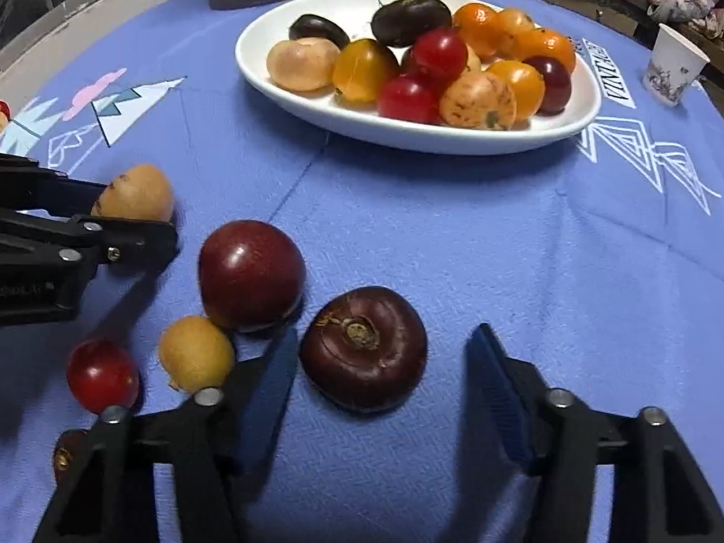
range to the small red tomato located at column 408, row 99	15.6 cm
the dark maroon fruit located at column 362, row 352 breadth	4.1 cm
